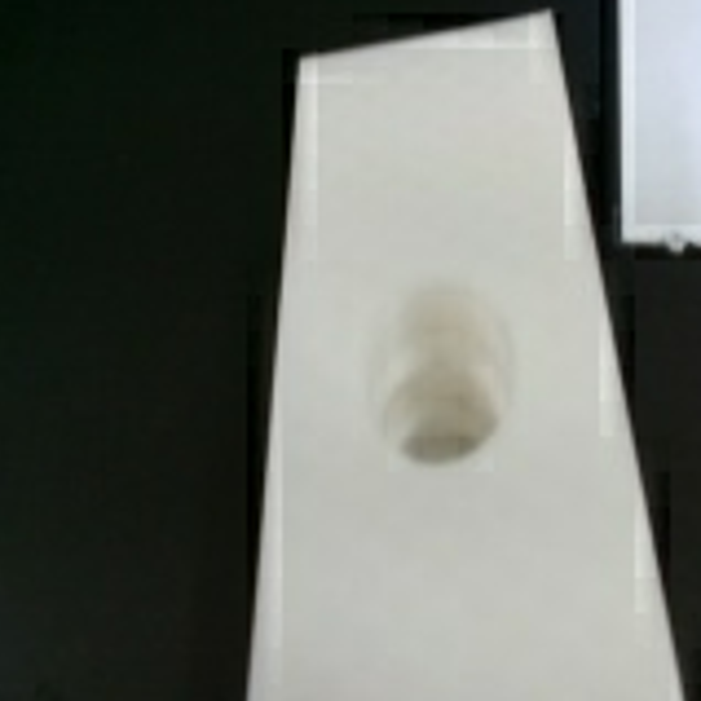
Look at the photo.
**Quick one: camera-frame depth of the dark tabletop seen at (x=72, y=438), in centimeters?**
Approx. 16.8 cm.

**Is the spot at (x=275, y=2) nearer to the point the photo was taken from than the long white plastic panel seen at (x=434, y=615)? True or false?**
False.

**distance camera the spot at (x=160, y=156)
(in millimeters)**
Approx. 213 mm.

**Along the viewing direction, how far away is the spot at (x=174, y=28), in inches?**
Approx. 9.7 in.

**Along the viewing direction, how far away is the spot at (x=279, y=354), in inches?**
Approx. 4.9 in.

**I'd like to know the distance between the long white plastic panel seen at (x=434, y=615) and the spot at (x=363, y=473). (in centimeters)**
Approx. 1.9 cm.

